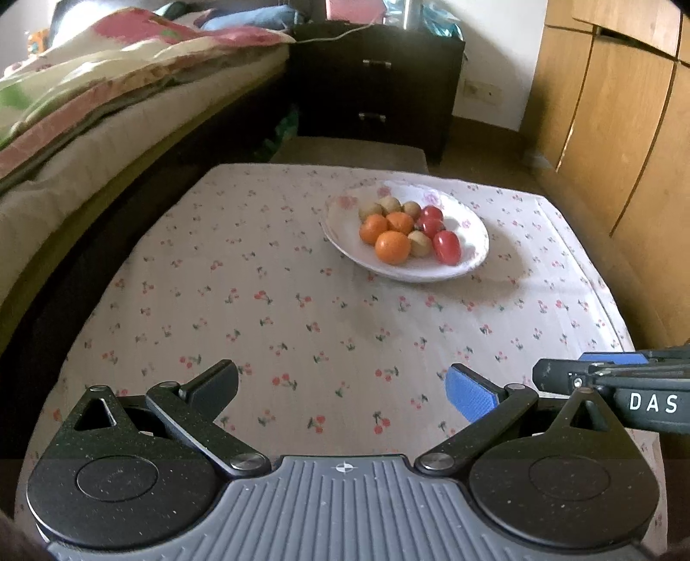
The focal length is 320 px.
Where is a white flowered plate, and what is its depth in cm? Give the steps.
Position in the image: (341, 221)
Edges: (324, 213), (488, 250)
Apparent size = sqrt((488 - 324)^2 + (250 - 213)^2) = 168 px
Physical size ≈ 17.6 cm
Distance = focal length * physical size / apparent size = 320 * 17.6 / 168 = 33.5 cm
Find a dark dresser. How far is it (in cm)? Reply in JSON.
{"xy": [382, 82], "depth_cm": 89.5}
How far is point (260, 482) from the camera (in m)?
0.054
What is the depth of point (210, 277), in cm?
30.0
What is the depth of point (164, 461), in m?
0.054
